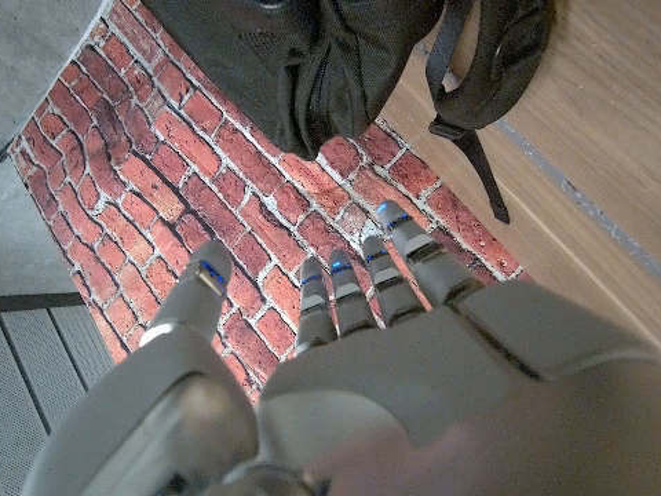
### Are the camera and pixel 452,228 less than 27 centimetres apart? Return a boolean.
False

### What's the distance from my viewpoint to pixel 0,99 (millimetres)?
809 millimetres from the camera.

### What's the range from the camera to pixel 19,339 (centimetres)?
It's about 120 centimetres away.

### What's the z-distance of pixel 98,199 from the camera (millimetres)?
I'd say 745 millimetres.

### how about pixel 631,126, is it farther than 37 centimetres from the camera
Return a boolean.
False

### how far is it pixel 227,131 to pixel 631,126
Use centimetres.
About 66 centimetres apart.

